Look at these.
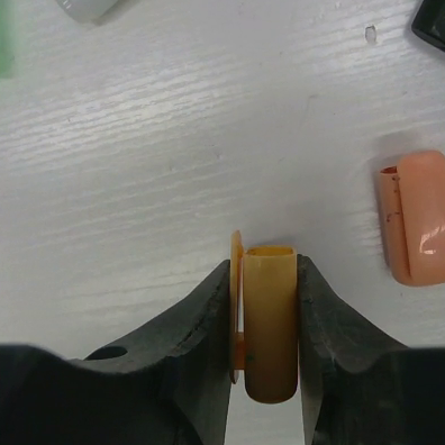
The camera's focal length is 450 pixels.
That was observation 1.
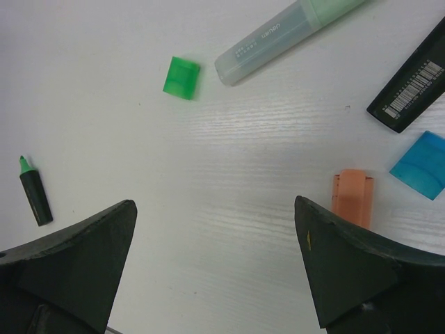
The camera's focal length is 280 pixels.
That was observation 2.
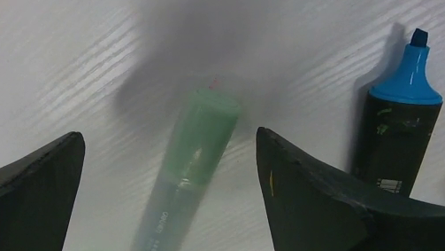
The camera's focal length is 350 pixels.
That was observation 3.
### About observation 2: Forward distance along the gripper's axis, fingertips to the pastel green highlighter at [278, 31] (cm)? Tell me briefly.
Around 10.4 cm forward.

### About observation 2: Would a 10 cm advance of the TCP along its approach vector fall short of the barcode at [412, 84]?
no

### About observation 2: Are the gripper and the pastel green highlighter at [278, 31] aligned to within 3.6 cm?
no

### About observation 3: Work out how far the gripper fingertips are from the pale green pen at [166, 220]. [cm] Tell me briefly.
Close to 5.9 cm.

